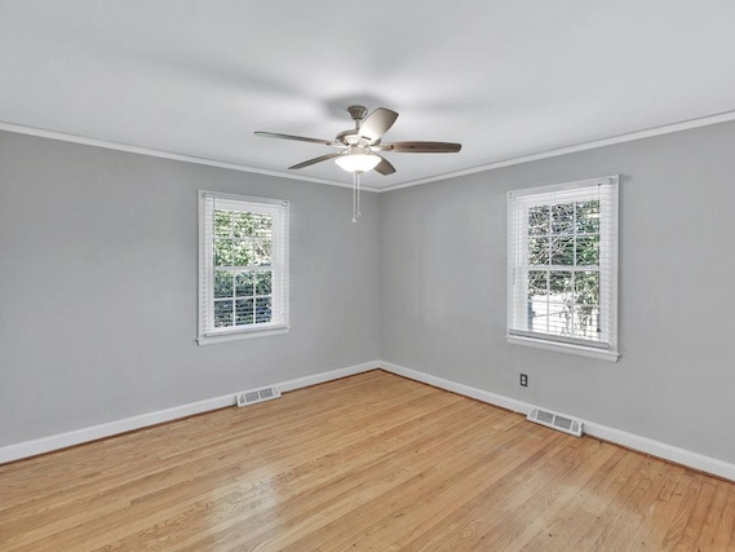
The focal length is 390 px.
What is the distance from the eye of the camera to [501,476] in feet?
9.03

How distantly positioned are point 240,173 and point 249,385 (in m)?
2.27

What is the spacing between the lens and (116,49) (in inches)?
75.5

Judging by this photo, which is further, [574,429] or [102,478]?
[574,429]

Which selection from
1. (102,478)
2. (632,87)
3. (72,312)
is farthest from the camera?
(72,312)

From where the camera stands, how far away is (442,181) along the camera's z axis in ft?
15.1

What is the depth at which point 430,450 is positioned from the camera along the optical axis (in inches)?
124

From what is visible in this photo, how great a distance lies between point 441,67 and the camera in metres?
2.07

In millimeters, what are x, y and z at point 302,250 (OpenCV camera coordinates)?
(-765, -306, 4683)

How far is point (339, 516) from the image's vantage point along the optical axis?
2331mm

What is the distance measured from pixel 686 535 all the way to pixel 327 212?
4216 mm

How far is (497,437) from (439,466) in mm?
741

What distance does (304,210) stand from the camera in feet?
15.3

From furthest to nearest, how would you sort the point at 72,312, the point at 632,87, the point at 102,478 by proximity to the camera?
1. the point at 72,312
2. the point at 102,478
3. the point at 632,87

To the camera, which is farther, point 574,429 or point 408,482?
point 574,429

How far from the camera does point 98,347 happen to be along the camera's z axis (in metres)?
3.37

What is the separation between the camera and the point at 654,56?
6.32 feet

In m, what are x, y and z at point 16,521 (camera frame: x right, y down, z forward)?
(-2.03, 1.42, 2.31)

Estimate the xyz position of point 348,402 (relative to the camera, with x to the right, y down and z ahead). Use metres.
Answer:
(-0.21, 1.36, 4.21)

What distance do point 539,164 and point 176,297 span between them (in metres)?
3.68

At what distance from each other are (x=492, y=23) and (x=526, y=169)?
7.67 feet

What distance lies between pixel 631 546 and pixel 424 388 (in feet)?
8.85
